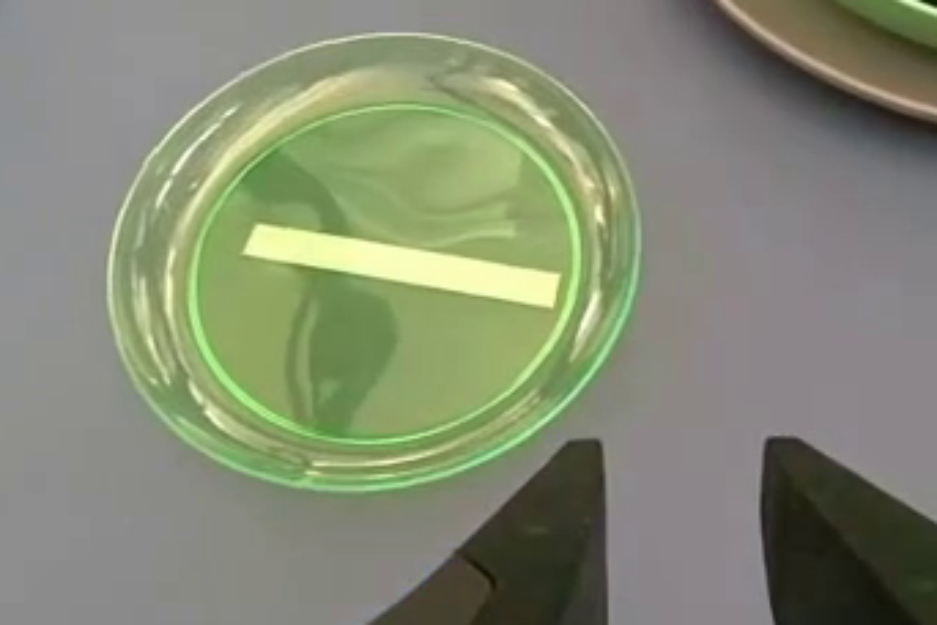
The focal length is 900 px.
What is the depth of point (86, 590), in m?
0.23
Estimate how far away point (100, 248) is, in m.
0.28
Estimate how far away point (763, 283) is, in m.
0.27
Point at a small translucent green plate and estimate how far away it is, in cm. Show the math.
Location: (371, 259)
Edges: (110, 315), (634, 211)
Size in pixels = sqrt((634 - 110)^2 + (315 - 211)^2) = 534 px
Physical size: about 16.1 cm
Distance = focal length * physical size / size in pixels = 900 * 16.1 / 534 = 27.1 cm
